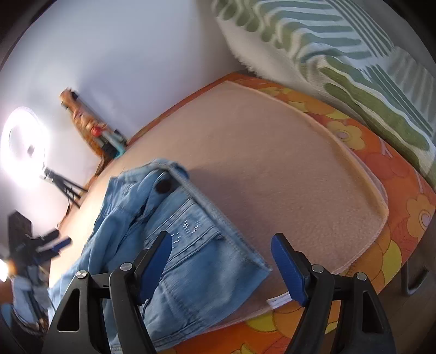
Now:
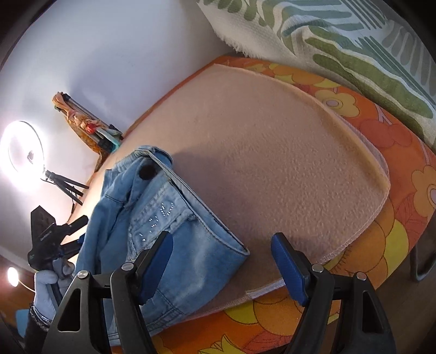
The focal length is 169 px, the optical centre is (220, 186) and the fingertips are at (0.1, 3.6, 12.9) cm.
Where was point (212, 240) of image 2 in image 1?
[240, 258]
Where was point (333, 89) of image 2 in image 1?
[343, 121]
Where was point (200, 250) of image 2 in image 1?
[227, 267]
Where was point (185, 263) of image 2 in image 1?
[211, 278]
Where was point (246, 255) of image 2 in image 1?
[268, 271]
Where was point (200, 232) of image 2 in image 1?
[228, 252]
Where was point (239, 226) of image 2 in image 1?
[261, 245]
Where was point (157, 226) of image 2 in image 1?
[180, 242]
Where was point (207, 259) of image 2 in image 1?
[234, 275]
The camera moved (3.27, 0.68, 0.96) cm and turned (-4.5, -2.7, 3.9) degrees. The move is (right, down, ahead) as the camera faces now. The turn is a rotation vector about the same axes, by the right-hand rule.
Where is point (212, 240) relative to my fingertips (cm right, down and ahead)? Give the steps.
Match in image 1: (240, 258)
Lens distortion: small
With the camera's turn undone = (240, 258) rotated by (4.5, 2.7, -3.9) degrees = (252, 242)
Disparity in x = 252 - 212 = 40 px
Pixels from centre = 252 - 220 = 32 px
Depth = (focal length * move right - pixels from centre * move ahead) / disparity = (169 * 3.27 - 32 * 0.96) / 40 = (552.63 - 30.72) / 40 = 521.91 / 40 = 13.0 cm
Right of the camera = (x - centre x) * depth / focal length = (212 - 220) * 13.0 / 169 = -0.6 cm
Down from the camera = (y - centre y) * depth / focal length = (240 - 186) * 13.0 / 169 = 4.2 cm
From the fingertips = (right, down, depth) - fingertips = (-0.6, 4.2, 13.0) - (0.1, 3.6, 12.9) = (-0.7, 0.6, 0.1) cm
Between the fingers? yes
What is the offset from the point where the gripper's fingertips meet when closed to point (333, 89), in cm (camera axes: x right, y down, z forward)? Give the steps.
Match in image 1: (343, 121)
Lens distortion: too large to triangulate
Depth ~ 16.2 cm
Right of the camera ~ 15.5 cm
Down from the camera ~ -13.1 cm
From the fingertips = (right, down, depth) - fingertips = (15.5, -13.1, 16.2) - (0.1, 3.6, 12.9) = (15.4, -16.7, 3.3) cm
Between the fingers? no
